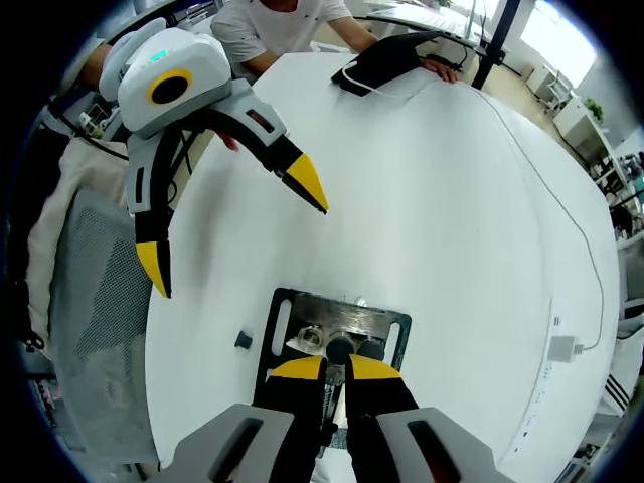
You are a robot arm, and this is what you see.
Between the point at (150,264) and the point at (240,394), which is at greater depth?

point at (240,394)

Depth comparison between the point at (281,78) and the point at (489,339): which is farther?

point at (281,78)

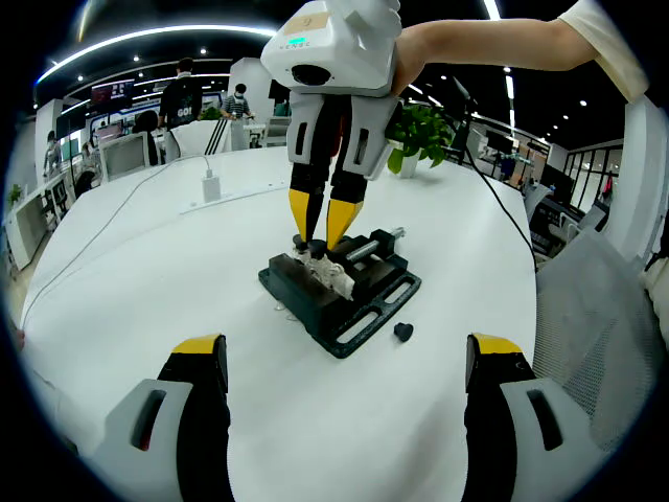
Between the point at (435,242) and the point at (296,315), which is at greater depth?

point at (435,242)

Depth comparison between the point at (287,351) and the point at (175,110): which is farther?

point at (175,110)

